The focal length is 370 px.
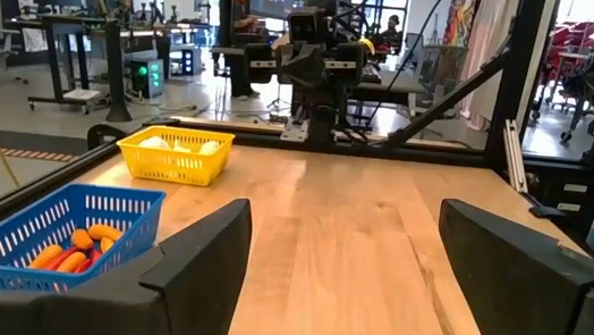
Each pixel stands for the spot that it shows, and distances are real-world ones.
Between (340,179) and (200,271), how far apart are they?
0.565m

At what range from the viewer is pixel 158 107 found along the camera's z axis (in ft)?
13.182

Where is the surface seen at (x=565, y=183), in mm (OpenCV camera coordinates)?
(553, 33, 727)

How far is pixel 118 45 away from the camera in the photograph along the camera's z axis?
3.513m

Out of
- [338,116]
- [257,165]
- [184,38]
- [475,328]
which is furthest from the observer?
[184,38]

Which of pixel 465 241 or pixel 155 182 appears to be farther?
pixel 155 182

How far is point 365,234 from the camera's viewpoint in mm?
468

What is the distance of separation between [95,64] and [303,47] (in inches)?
176.76

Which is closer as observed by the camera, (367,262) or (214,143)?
(367,262)

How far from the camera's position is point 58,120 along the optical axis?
353.6 cm

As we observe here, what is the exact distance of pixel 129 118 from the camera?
3.698 metres

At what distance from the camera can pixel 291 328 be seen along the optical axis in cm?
31.6

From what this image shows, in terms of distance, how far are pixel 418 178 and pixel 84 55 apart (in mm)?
4270

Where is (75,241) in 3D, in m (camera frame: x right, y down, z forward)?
(-0.231, 0.077, 0.394)

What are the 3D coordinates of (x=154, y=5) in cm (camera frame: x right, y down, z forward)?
(-156.6, -178.8, 405.5)

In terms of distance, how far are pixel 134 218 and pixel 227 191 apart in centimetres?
16.4

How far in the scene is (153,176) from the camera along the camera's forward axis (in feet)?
1.879

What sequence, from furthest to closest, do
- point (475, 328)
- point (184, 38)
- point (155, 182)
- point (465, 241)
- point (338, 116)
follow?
point (184, 38) > point (338, 116) > point (155, 182) > point (475, 328) > point (465, 241)

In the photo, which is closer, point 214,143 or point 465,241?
point 465,241

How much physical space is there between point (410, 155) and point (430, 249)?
1.101 feet

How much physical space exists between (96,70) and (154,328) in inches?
194.54

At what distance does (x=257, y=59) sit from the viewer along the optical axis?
23.26 inches

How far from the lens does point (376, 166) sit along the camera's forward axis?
27.96 inches
